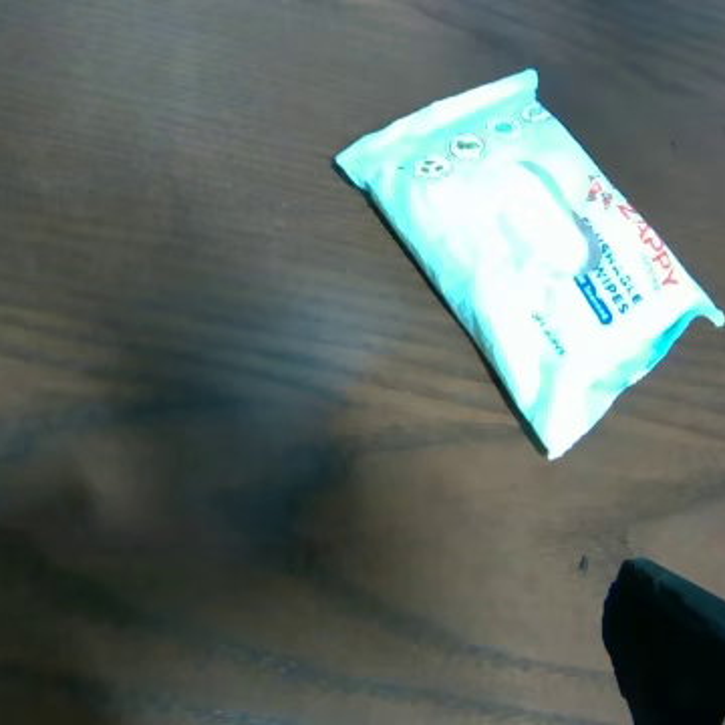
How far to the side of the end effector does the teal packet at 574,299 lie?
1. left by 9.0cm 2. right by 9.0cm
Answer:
2
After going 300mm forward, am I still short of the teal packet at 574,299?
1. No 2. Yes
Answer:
1
